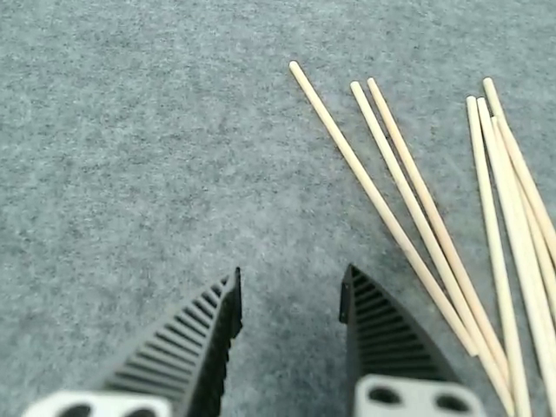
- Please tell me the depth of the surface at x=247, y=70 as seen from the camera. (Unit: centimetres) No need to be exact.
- approximately 25 cm
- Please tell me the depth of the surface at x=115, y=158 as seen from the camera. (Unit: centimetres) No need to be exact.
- approximately 21 cm
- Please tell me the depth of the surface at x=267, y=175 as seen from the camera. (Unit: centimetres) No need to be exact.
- approximately 22 cm
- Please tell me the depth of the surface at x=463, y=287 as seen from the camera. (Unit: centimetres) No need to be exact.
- approximately 19 cm
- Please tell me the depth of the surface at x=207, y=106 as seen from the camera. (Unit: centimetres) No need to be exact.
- approximately 24 cm
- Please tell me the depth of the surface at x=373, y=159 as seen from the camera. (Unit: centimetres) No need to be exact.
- approximately 23 cm
